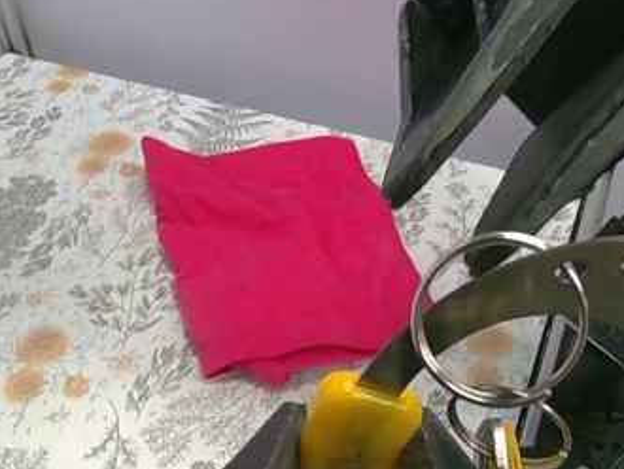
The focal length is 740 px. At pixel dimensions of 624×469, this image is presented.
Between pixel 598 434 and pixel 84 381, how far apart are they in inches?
15.04

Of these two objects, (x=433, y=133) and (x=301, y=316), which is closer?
(x=433, y=133)

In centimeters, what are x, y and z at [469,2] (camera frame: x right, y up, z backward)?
(3.9, 5.6, -18.5)

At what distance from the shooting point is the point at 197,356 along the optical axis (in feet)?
1.883

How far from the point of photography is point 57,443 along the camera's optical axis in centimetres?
51.5

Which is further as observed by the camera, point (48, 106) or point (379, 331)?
point (48, 106)

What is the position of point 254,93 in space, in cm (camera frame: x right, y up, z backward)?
(-6.6, 16.3, -90.2)

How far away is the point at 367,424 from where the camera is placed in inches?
4.33

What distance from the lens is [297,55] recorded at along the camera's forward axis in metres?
0.848

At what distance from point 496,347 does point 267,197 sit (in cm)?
24.6

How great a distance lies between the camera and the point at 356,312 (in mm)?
573

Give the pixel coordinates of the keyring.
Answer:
[577, 339]

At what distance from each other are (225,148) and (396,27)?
215 mm

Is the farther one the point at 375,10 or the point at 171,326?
the point at 375,10

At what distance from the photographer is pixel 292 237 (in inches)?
25.18

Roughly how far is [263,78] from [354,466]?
80.0cm

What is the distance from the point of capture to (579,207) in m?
0.713

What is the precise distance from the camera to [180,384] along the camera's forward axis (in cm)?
55.3
